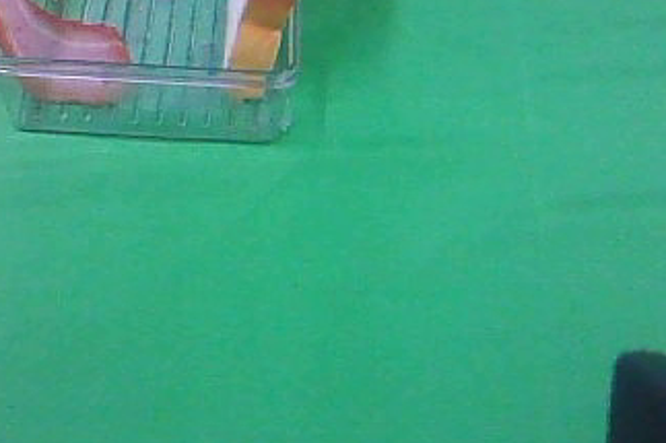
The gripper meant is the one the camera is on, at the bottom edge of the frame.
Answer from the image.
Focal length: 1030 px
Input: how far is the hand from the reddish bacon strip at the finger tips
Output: 355 mm
